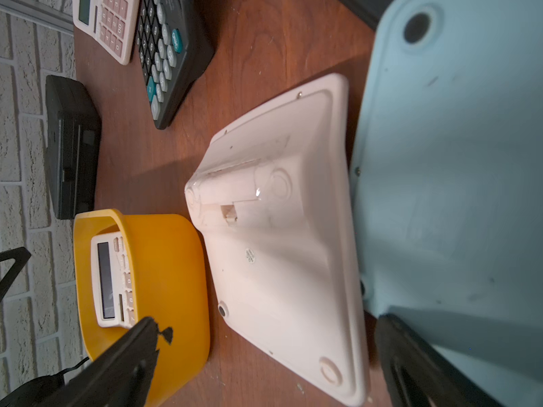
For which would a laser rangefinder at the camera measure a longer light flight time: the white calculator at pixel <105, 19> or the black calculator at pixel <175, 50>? The white calculator
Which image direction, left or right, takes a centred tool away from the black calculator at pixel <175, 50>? Right
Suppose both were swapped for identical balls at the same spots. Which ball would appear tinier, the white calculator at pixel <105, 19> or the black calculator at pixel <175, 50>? The white calculator
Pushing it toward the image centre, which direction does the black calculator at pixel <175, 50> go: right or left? Right
